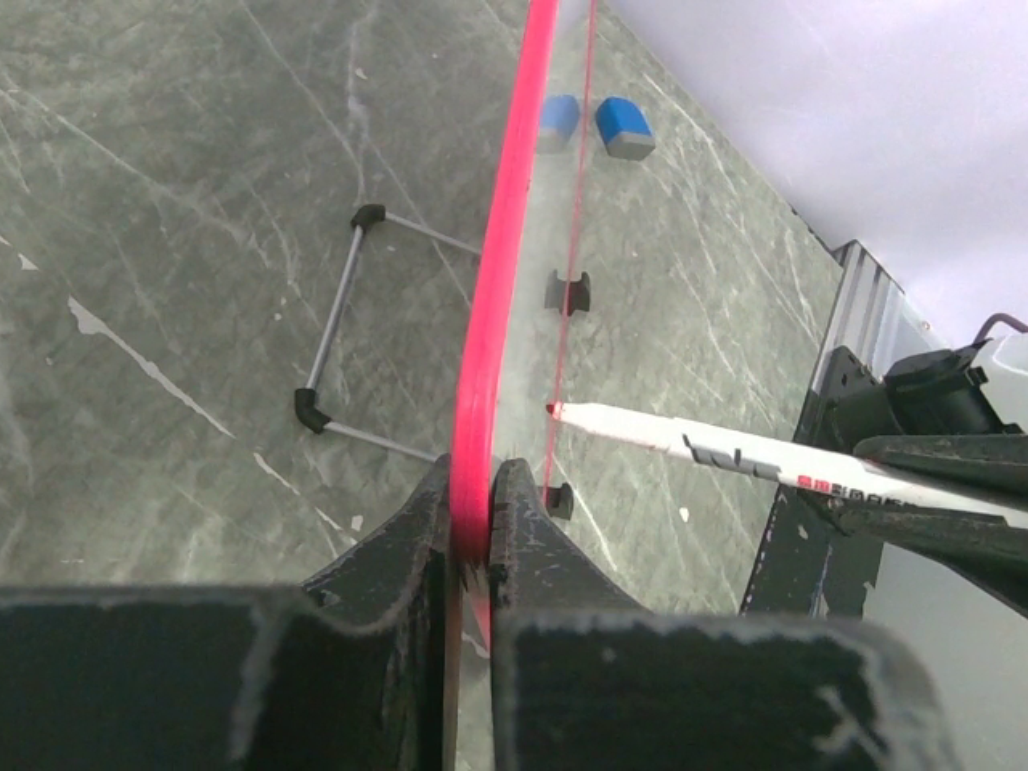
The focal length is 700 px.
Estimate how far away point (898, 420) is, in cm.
56.0
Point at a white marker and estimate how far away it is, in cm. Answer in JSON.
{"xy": [813, 469], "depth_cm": 16.6}
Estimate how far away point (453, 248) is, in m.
0.470
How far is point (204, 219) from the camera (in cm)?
37.9
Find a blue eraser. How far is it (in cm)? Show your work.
Position in the image: (625, 132)
Edge pixels: (607, 97), (638, 159)
Span in the image = √((638 − 607)² + (159 − 97)²) = 69 px
True span ≈ 5.9 cm
Depth = focal length × true span / span in the image = 700 × 5.9 / 69 = 59.9 cm
